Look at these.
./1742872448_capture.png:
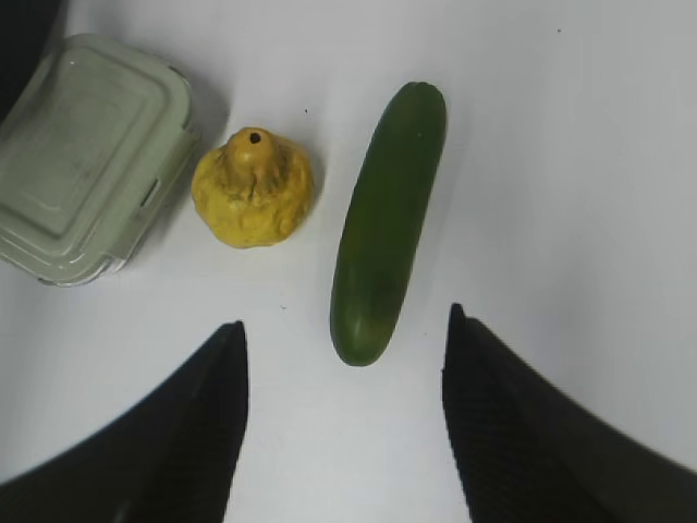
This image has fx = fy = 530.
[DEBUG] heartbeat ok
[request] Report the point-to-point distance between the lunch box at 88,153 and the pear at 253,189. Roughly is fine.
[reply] About 10 cm
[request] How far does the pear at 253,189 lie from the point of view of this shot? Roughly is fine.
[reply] About 29 cm
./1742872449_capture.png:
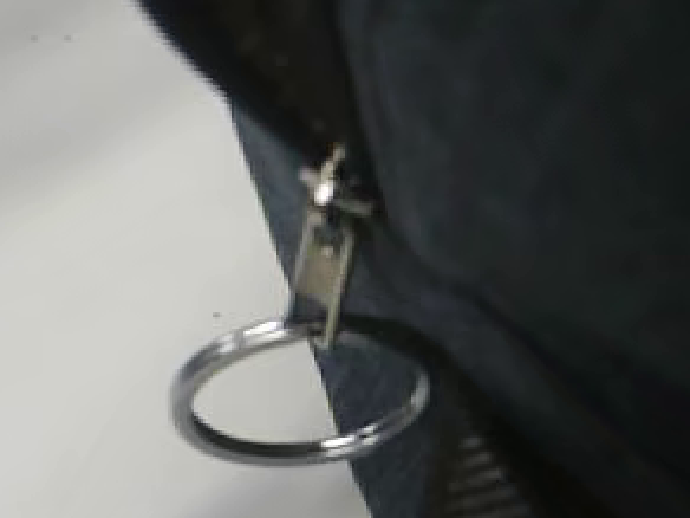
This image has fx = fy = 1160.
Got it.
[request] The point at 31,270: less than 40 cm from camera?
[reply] Yes
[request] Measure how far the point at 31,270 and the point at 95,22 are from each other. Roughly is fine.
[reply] About 7 cm
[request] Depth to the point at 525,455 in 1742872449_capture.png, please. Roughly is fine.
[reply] About 11 cm
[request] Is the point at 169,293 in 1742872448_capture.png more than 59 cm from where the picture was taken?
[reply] No
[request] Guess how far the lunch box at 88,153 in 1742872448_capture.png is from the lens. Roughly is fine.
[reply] About 31 cm
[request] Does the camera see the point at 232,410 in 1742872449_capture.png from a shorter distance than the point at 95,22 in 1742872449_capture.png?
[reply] Yes
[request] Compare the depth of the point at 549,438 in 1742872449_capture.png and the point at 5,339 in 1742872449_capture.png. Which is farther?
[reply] The point at 5,339 in 1742872449_capture.png
